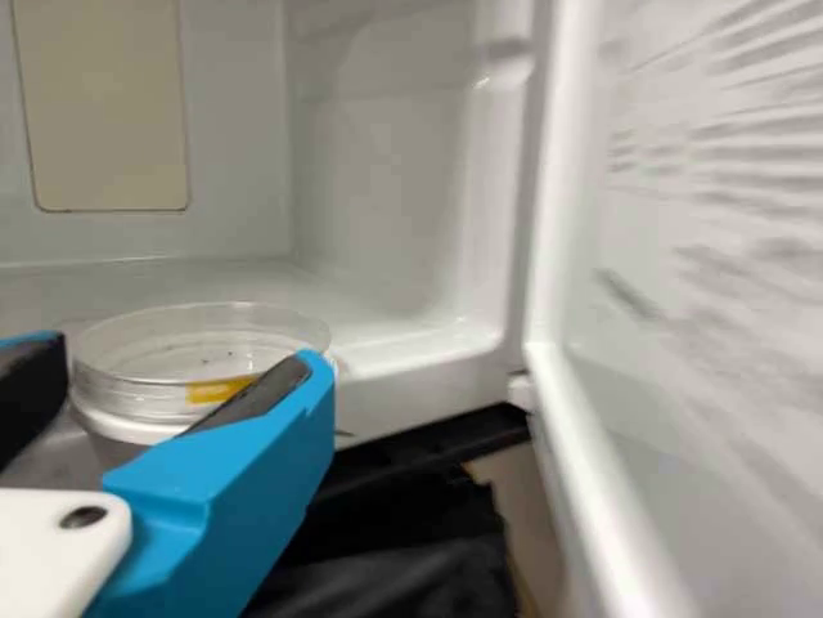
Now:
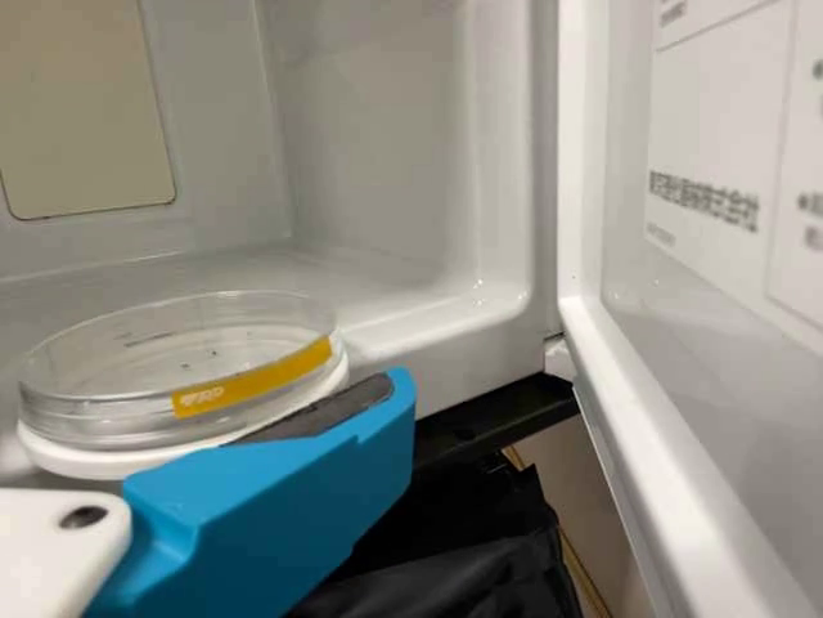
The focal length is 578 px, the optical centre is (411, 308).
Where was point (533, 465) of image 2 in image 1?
[489, 481]
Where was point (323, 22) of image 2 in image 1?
[344, 71]
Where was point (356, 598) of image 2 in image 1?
[330, 577]
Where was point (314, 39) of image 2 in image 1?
[334, 83]
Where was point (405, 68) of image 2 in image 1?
[415, 127]
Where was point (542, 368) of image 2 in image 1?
[504, 398]
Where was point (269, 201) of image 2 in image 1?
[272, 218]
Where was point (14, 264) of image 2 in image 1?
[33, 252]
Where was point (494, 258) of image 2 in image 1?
[474, 299]
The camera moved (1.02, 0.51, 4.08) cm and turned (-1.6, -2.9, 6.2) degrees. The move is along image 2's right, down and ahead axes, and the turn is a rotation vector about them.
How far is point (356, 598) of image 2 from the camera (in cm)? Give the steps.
In image 1: (330, 577)
Lens distortion: small
With the camera's turn undone = (330, 577) rotated by (1.6, 2.9, -6.2) degrees = (389, 562)
Shift in y = 562 - 598 = -36 px
Pixels from centre = 562 - 308 = 254 px
Depth = (focal length · move down - pixels from centre · move ahead) / shift = (578 · 0.51 - 254 · 4.08) / (-36) = (294.78 - 1036.32) / (-36) = -741.54 / (-36) = 20.6 cm
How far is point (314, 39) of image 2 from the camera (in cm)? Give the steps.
In image 1: (334, 83)
Lens distortion: small
With the camera's turn undone = (334, 83) rotated by (1.6, 2.9, -6.2) degrees = (338, 74)
Shift in y = 74 - 39 = 35 px
Pixels from centre = 74 - 308 = -234 px
Depth = (focal length · move down - pixels from centre · move ahead) / shift = (578 · 0.51 - (-234) · 4.08) / 35 = (294.78 - (-954.72)) / 35 = 1249.5 / 35 = 35.7 cm
